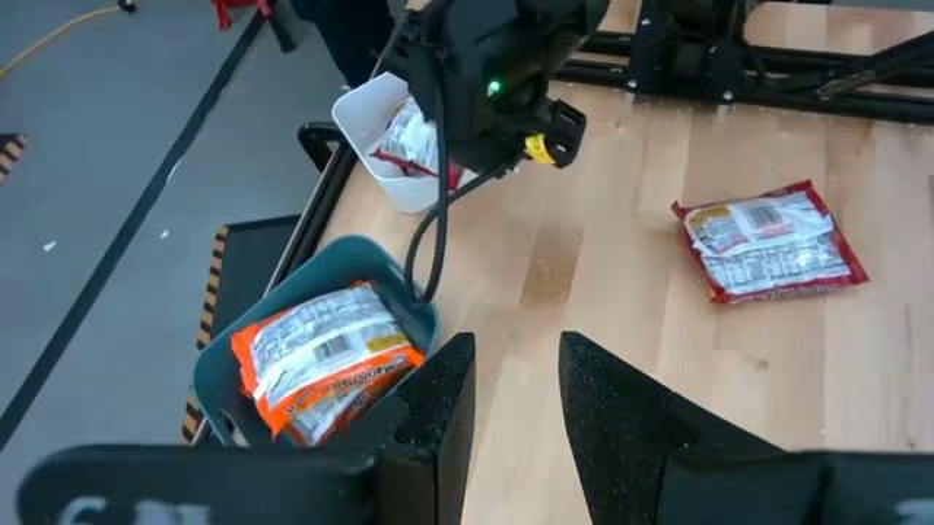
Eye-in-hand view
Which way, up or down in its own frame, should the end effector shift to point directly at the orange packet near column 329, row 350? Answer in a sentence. For pointing at the orange packet near column 329, row 350, the required vertical shift in gripper coordinates is down.
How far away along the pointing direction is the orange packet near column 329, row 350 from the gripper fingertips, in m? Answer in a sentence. In the gripper's forward direction, the gap from the tips to the orange packet near column 329, row 350 measures 0.247 meters.
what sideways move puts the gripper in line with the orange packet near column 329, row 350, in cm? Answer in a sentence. Laterally, the orange packet near column 329, row 350 lies away from the gripper tips by 12.9 centimeters to the left.
